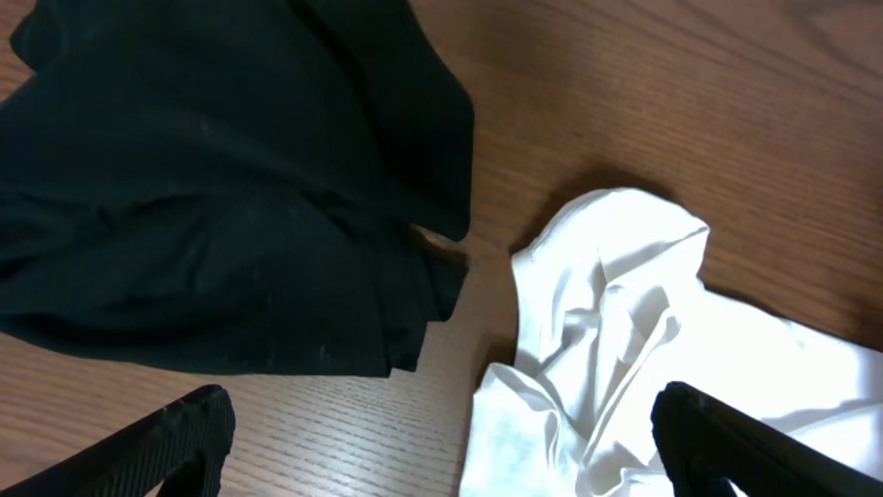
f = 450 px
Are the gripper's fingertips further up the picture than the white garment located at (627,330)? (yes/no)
No.
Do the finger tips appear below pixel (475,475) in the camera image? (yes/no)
No.
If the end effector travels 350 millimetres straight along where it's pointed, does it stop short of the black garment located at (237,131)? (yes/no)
No.
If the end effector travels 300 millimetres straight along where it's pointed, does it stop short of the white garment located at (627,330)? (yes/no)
No.
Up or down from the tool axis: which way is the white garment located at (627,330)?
down
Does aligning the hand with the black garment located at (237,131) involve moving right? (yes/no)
No.
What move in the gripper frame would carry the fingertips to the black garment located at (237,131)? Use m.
left 0.113; up 0.022; forward 0.177
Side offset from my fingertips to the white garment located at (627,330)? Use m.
right 0.121
